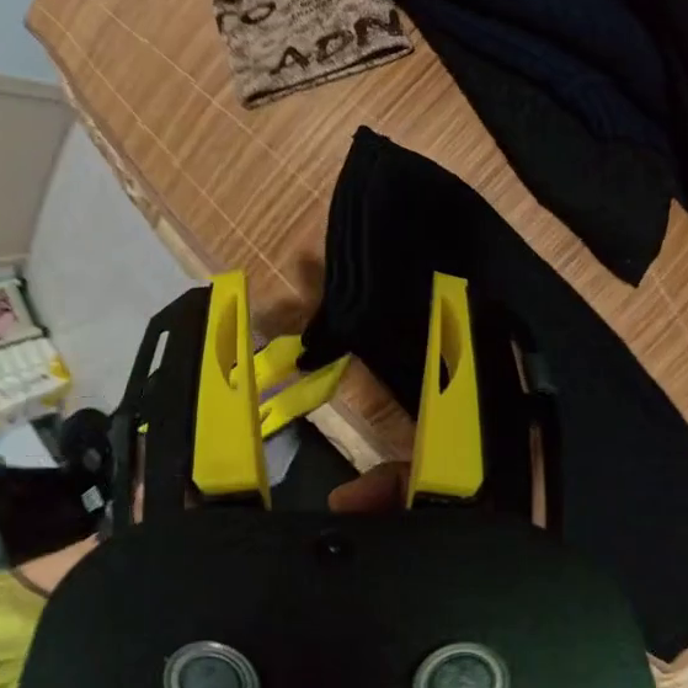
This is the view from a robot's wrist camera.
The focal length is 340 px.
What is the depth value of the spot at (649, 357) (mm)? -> About 282 mm.
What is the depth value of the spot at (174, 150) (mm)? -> About 355 mm.
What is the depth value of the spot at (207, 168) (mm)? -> About 349 mm.
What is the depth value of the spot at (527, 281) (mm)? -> About 287 mm.
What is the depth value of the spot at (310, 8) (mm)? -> About 252 mm.
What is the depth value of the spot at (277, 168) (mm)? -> About 328 mm.
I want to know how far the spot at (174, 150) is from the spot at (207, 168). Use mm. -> About 64 mm.
